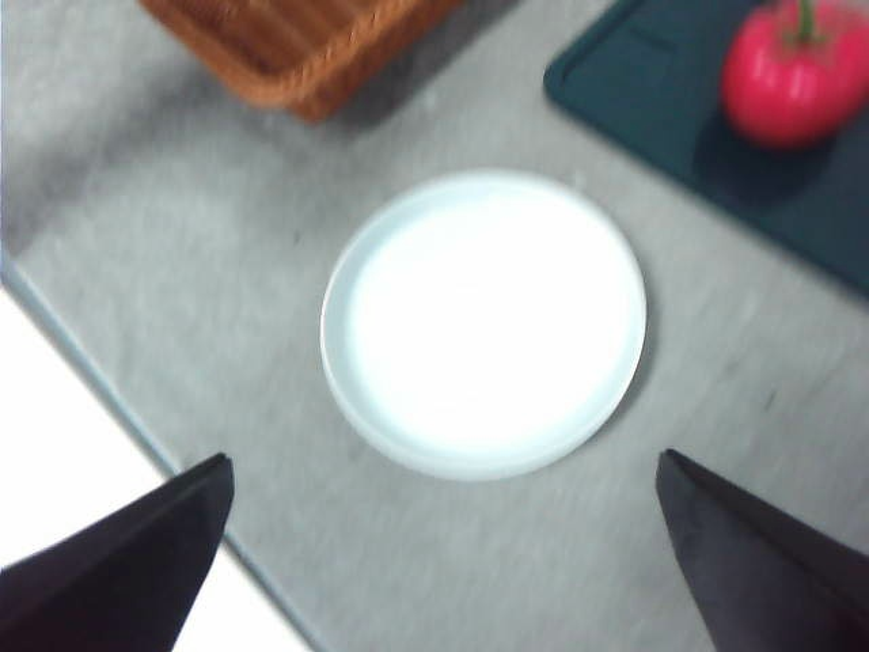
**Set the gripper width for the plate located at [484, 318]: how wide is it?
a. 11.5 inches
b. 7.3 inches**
b

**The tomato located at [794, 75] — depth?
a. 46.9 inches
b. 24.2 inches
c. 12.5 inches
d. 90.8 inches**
c

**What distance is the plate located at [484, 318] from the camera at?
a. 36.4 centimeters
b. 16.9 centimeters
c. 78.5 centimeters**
a

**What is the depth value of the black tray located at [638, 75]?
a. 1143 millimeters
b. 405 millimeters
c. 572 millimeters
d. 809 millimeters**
b

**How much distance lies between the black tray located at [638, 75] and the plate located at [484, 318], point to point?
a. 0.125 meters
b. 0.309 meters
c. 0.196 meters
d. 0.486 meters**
c

